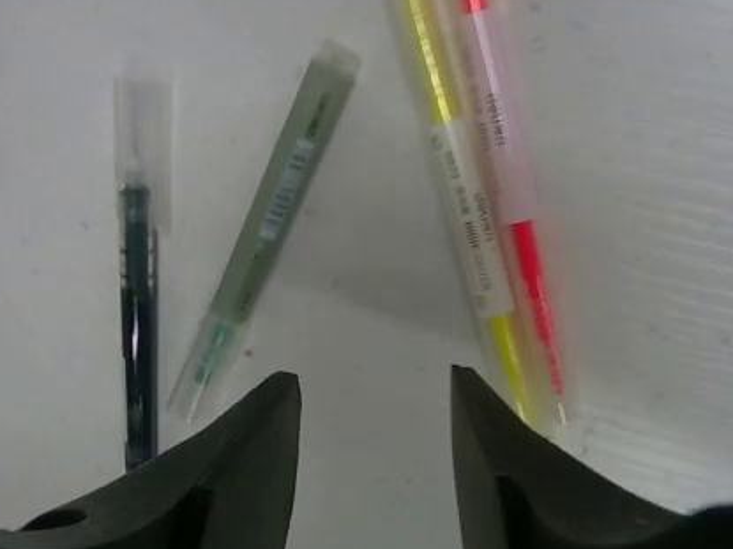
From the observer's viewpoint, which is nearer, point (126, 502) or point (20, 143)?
point (126, 502)

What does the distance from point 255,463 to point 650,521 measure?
5.6cm

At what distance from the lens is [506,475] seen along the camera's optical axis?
0.09 meters

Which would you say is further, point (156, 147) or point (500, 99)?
point (156, 147)

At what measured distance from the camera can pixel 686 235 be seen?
15.6 centimetres

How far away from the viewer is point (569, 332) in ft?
0.56

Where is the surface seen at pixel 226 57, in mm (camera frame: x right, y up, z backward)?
(-37, 58, -189)

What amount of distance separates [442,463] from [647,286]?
0.245 feet

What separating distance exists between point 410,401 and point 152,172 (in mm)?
100

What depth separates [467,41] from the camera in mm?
161

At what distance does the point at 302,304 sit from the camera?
7.81 inches

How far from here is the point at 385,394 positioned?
0.20 m

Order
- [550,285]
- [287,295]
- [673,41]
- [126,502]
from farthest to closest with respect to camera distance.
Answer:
[287,295] → [550,285] → [673,41] → [126,502]

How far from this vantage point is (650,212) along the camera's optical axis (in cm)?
15.8

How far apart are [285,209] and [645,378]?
0.334ft

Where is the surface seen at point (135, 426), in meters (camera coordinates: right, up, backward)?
(-0.074, -0.049, -0.226)

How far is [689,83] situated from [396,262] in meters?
0.08

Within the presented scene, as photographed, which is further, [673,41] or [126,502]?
[673,41]

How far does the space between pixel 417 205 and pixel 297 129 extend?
0.04 metres

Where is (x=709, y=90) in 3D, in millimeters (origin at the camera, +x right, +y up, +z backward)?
(74, 40, -148)

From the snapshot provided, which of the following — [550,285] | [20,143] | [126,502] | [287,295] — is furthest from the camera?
[20,143]

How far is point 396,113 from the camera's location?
0.575ft

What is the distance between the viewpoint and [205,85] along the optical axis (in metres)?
0.19
